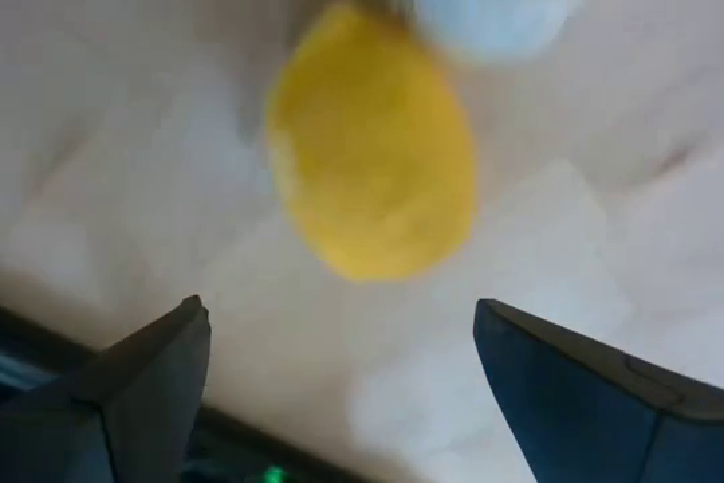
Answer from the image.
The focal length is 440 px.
I'm about to grab the yellow fruit. How wide is it? -> ~4.2 centimetres.
how long is the yellow fruit -> ~6.2 centimetres.
